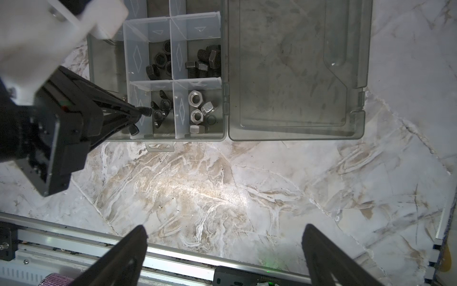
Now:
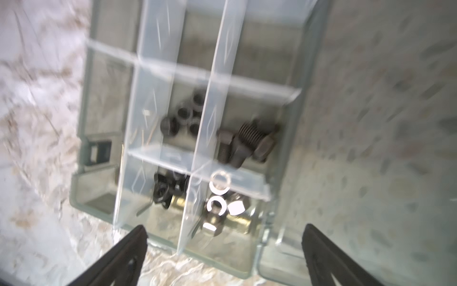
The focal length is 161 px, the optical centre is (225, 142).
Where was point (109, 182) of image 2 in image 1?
hidden
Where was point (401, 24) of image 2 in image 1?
out of view
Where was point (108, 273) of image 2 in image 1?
on the gripper
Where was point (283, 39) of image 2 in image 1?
out of view
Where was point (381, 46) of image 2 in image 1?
out of view
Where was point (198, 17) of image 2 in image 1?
out of view
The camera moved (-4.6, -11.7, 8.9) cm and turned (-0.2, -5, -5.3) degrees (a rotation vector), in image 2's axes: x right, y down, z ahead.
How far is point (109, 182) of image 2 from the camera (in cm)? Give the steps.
Same point in image 1: hidden, so can't triangulate
Depth by eye ~ 21.8 cm
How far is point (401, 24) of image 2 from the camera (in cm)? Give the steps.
Same point in image 1: out of view, so can't triangulate
Depth by eye ~ 14.3 cm
